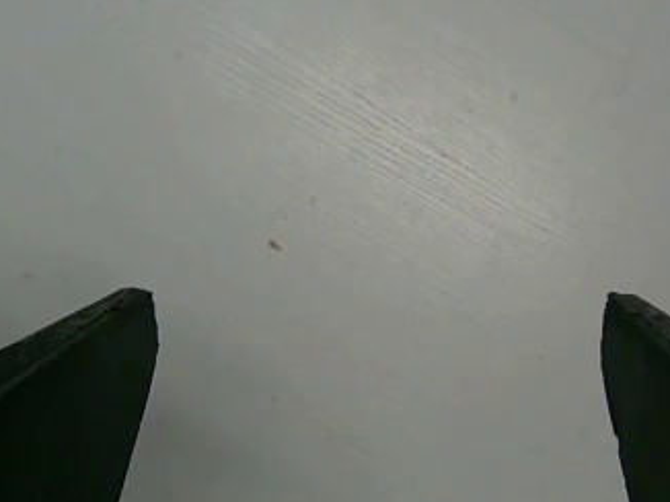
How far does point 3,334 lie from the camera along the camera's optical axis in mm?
410

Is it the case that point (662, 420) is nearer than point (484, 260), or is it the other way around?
point (662, 420)

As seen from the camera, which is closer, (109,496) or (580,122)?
(109,496)

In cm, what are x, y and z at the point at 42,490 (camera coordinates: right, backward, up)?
(-3.8, -11.0, -3.1)

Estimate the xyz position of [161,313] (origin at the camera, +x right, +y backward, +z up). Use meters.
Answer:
(-0.087, -0.418, -0.031)

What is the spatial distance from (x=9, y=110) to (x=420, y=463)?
0.906ft

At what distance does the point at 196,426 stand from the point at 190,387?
20 mm

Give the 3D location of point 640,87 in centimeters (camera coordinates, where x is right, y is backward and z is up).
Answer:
(17.3, -44.1, 9.3)

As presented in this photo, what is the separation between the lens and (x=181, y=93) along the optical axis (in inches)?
16.33

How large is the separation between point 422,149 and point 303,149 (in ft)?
0.21

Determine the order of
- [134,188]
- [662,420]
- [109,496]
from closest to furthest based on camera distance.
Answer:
[662,420], [109,496], [134,188]

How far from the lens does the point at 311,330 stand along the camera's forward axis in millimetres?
426

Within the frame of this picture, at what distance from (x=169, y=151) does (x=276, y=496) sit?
0.609 ft

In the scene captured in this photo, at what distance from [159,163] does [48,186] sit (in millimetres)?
54

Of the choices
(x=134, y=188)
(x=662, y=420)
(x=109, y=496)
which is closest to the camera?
(x=662, y=420)

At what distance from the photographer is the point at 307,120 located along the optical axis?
1.384 ft

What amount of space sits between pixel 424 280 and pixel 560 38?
15.4 centimetres

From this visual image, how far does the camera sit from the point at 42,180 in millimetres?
409

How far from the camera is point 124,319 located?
0.14 meters

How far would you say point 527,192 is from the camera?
436 mm

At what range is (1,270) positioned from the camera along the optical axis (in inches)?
16.11

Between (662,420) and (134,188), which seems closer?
(662,420)

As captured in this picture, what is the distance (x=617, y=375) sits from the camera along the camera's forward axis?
13.5cm
